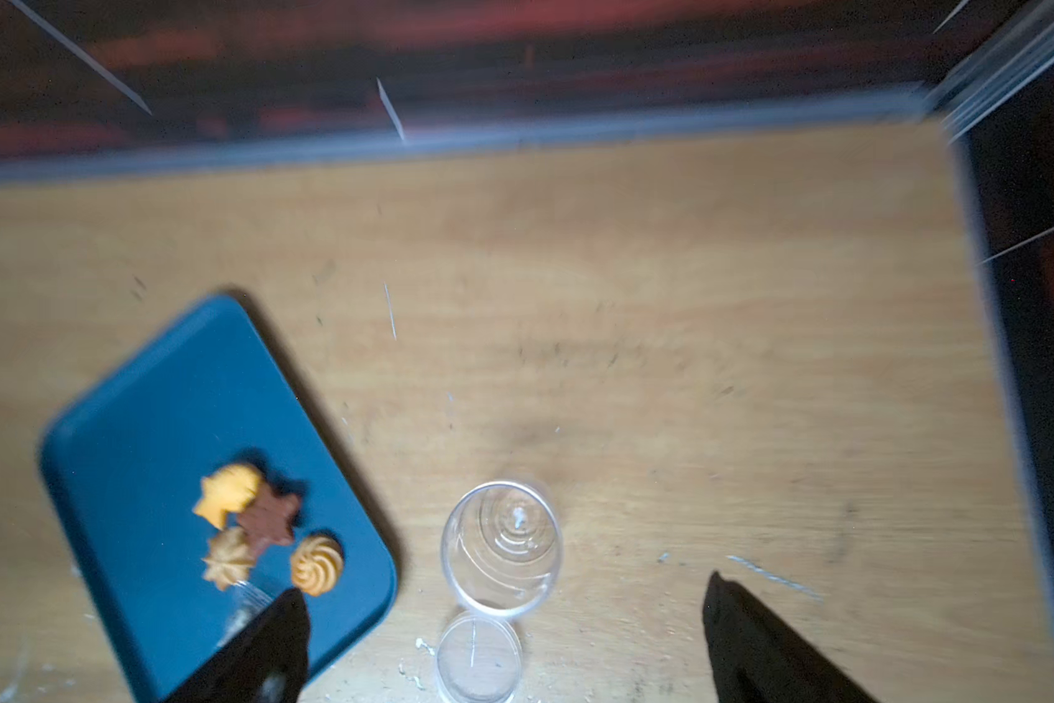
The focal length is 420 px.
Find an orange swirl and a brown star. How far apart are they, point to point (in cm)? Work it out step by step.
Orange swirl: at (318, 561), depth ≈ 32.8 cm
Brown star: at (268, 514), depth ≈ 33.5 cm
Difference in the image plane ≈ 5.4 cm
Depth difference = 33.5 - 32.8 = 0.7 cm
Straight-line distance = sqrt(difference in the image plane^2 + depth difference^2) = sqrt(5.4^2 + 0.7^2) = 5.4 cm
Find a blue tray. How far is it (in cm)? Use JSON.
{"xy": [198, 405], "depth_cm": 37.9}
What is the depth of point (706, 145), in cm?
38.3
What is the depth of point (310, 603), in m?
0.33
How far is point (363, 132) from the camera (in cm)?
42.8
